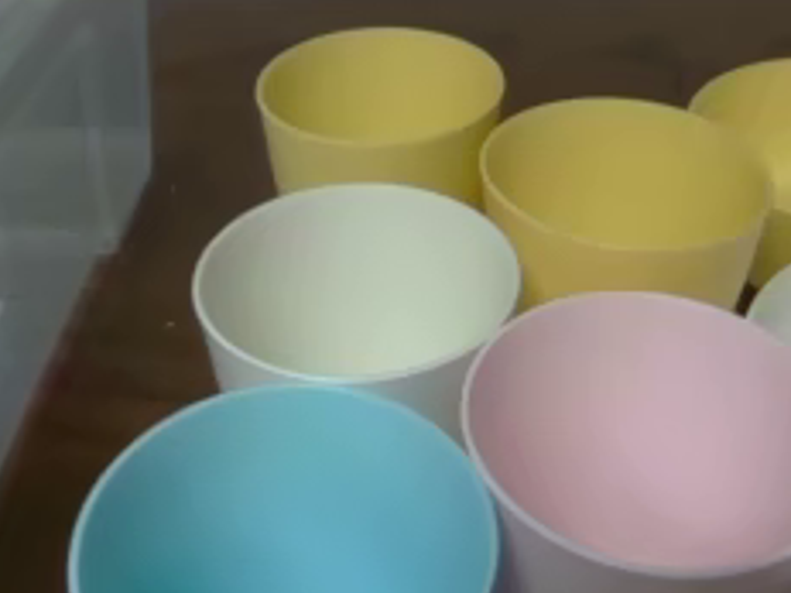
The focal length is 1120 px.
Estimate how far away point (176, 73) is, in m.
0.54
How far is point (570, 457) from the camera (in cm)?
25.9
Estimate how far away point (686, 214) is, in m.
0.33
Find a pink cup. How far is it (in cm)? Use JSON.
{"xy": [662, 450], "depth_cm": 26.1}
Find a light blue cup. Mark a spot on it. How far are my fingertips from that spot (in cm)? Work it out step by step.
Where the fingertips would meet: pixel (340, 544), depth ≈ 9.5 cm
Light blue cup: pixel (289, 519), depth ≈ 24.4 cm
Ahead = object depth − fingertip depth = 24.4 − 9.5 = 14.9 cm
Right of the fingertips ≈ -1.1 cm
Down from the fingertips ≈ 4.9 cm
Total distance = √(ahead² + right² + down²) = √(14.9² + (-1.1)² + 4.9²) = 15.7 cm
